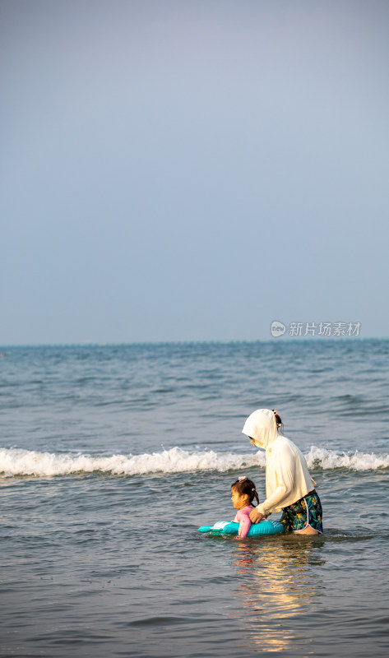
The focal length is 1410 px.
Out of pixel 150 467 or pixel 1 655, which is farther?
pixel 150 467

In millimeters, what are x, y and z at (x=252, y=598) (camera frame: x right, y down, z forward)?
(458, 2111, 11086)

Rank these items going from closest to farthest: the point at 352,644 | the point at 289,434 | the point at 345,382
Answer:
the point at 352,644 < the point at 289,434 < the point at 345,382

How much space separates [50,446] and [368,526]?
15.4 metres

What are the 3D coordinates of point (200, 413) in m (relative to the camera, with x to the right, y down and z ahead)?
(0.16, 2.39, 40.16)

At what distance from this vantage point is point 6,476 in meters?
24.5

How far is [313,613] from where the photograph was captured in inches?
403

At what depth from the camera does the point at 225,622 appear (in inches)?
398

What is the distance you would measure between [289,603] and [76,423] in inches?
1094

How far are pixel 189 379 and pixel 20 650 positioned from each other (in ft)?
185

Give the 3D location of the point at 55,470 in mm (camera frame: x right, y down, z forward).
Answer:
(-2440, 2490, 24828)

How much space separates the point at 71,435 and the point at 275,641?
24523 mm

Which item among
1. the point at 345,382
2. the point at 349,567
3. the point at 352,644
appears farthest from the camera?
the point at 345,382

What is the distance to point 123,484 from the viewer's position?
22.4m

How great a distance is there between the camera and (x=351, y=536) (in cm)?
1498

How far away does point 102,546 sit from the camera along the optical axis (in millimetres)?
14930

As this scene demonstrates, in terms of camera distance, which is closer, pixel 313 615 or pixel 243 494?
pixel 313 615

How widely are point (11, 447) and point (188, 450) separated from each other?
469 centimetres

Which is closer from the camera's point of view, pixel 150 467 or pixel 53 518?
pixel 53 518

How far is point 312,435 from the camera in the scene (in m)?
30.4

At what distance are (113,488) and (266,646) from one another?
12.7 m

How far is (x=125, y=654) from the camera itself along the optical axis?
9117 mm

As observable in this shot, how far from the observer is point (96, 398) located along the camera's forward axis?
51.0m
